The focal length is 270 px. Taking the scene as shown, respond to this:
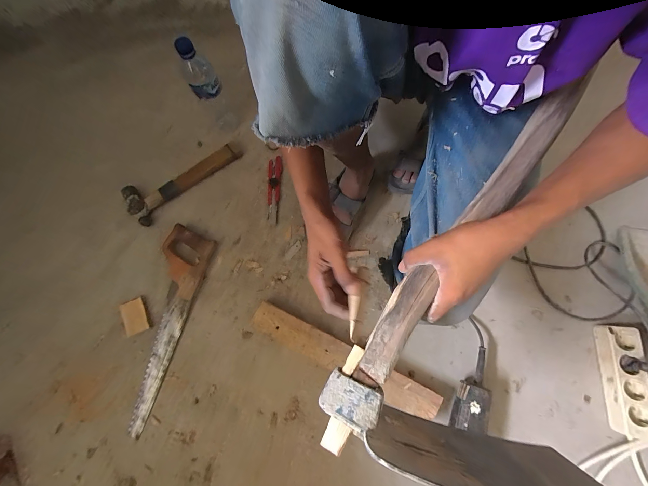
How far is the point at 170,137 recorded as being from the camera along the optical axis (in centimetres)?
70.9

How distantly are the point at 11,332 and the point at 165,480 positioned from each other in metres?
0.461

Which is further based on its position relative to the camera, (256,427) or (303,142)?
(256,427)

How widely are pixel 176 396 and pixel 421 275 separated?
57.7 centimetres

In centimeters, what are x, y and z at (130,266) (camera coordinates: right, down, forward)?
(-45.7, 5.6, 64.5)

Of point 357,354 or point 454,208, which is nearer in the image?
point 357,354

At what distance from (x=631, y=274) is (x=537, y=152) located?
493mm

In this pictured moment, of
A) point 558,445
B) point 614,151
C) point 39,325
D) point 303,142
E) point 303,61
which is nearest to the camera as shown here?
point 303,61

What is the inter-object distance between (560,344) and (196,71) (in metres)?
0.965

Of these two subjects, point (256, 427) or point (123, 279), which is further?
point (123, 279)

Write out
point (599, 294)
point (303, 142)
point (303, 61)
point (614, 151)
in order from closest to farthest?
point (303, 61)
point (303, 142)
point (614, 151)
point (599, 294)

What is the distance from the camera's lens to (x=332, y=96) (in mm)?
231

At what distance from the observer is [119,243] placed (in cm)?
66.3

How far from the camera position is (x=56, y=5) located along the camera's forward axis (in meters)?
0.771

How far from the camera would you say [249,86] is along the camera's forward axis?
790 mm

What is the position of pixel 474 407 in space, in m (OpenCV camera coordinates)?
(0.281, 0.308, 0.512)

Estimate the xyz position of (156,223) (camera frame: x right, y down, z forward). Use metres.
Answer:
(-0.406, -0.047, 0.662)

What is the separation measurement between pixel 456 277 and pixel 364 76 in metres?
0.214

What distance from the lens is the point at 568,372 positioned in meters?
0.580

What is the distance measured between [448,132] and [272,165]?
451mm

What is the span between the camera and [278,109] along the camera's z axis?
21.8 centimetres

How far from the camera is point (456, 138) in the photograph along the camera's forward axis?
0.360 metres

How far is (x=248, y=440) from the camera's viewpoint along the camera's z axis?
1.828ft
